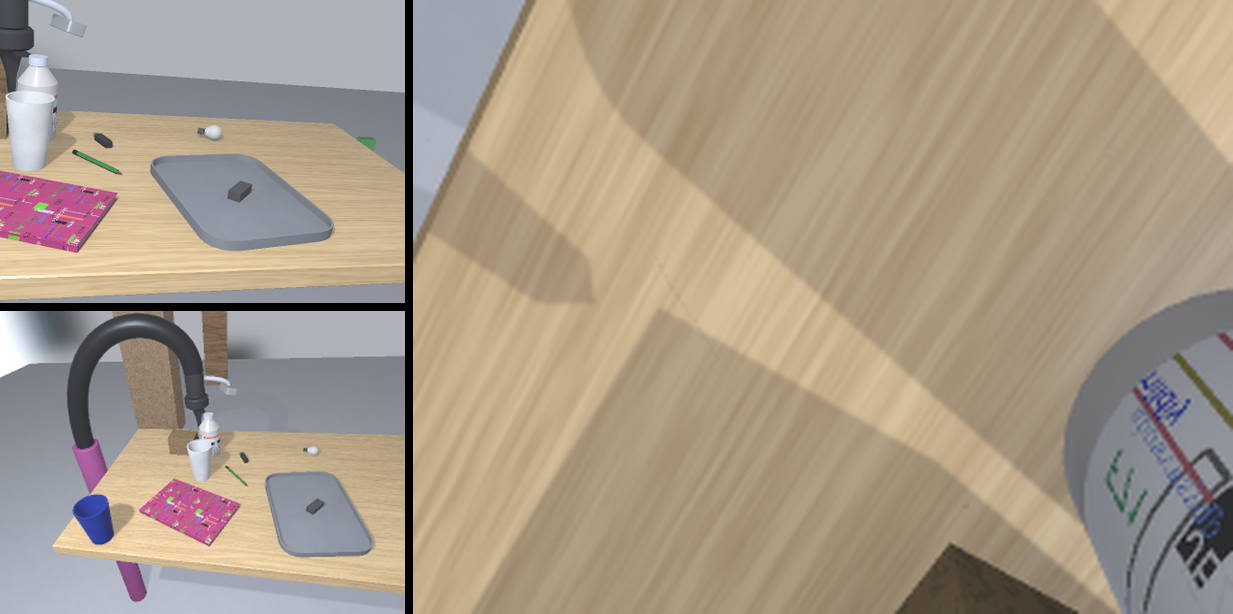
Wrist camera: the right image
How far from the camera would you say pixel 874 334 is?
0.575 feet

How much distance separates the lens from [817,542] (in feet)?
0.633

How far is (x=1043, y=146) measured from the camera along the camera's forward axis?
16.1 centimetres

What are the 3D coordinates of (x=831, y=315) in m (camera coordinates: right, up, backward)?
(0.001, -0.001, -0.174)

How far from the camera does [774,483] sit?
18.7 centimetres

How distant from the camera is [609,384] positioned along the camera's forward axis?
7.04 inches

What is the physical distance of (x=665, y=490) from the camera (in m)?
0.188

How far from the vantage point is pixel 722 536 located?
7.56 inches

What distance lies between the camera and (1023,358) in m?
0.177

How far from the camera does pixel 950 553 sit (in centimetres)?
19.0
